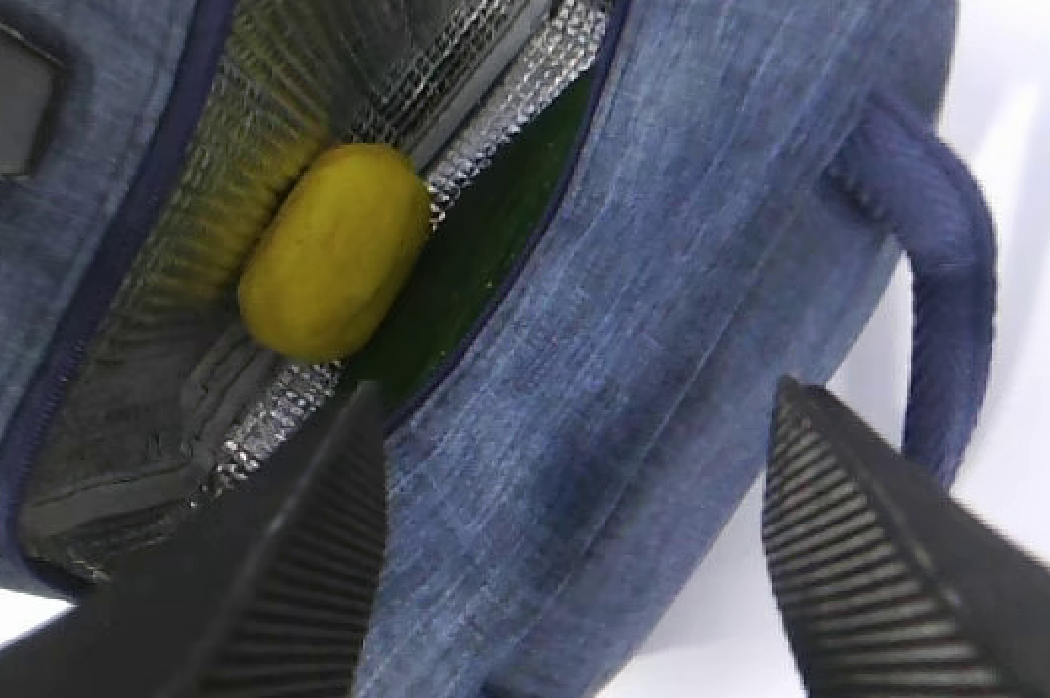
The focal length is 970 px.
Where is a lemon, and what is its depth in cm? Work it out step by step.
Pixel: (332, 260)
Edges: (278, 351), (399, 153)
Size in the image = √((399 - 278)² + (351 - 153)²) = 232 px
Physical size ≈ 6.4 cm
Distance from the camera = focal length · physical size / size in the image = 970 · 6.4 / 232 = 26.8 cm
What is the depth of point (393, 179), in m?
0.269
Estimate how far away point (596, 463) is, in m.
0.155
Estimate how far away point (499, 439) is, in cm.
15.6
